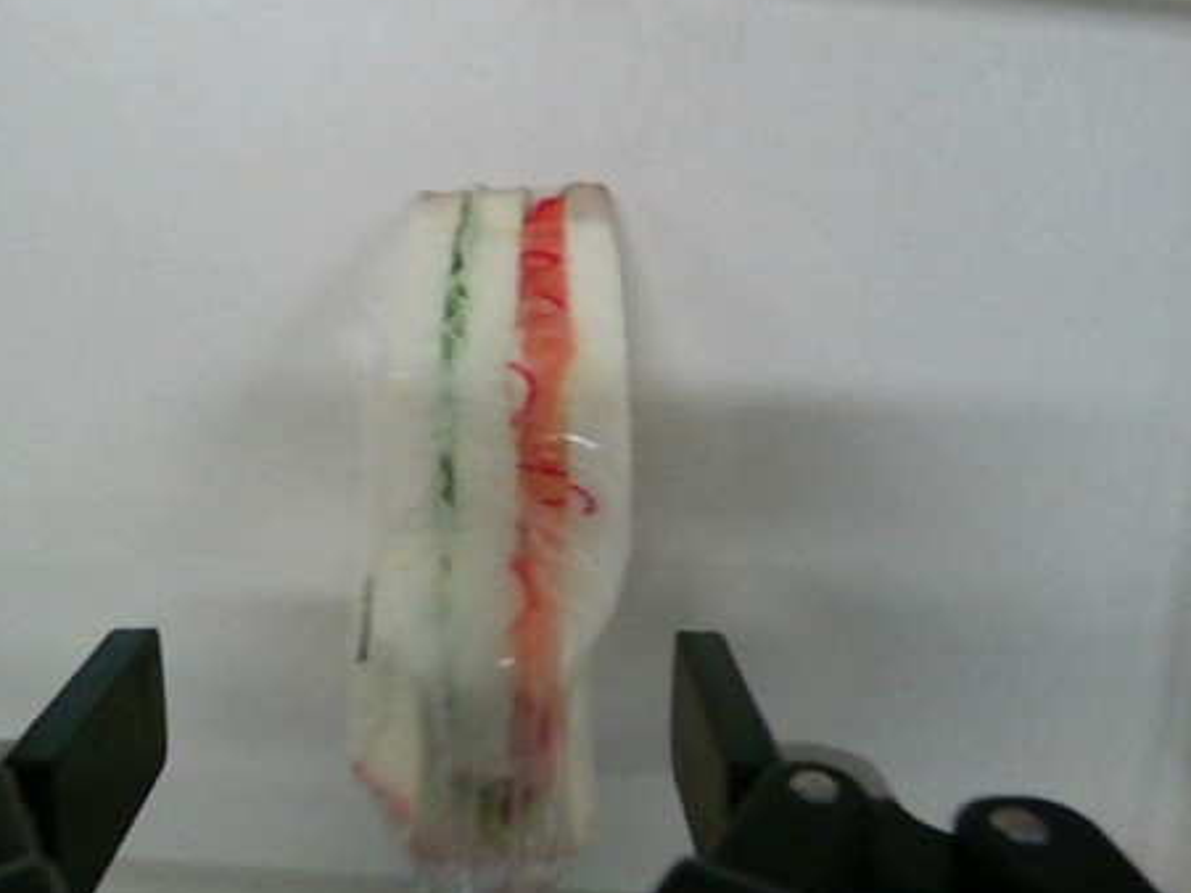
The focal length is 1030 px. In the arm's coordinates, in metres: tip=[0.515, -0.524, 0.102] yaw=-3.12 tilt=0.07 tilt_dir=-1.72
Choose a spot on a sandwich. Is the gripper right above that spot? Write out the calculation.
Sandwich: at (489, 532)
Going straight down, the gripper lands at: (434, 591)
Offset right in the image ≈ 0.011 m
Offset up in the image ≈ 0.010 m
Image right, in the arm's axes = (cos(yaw), sin(yaw)) = (cos(-3.12), sin(-3.12)) = (-1.000, -0.022)
Image up, in the arm's axes = (-sin(yaw), cos(yaw)) = (0.022, -1.000)
Move = offset right × image right + offset up × image up = 0.011 × (-1.000, -0.022) + 0.010 × (0.022, -1.000) = (-0.011, -0.010) m
Target = tip + move = (0.515, -0.524) + (-0.011, -0.010) = (0.504, -0.534) m
Distance to move = √((-0.011)² + (-0.010)²) = 0.015 m
Lined up (within 0.02 m)? 0.015 < 0.02, so yes
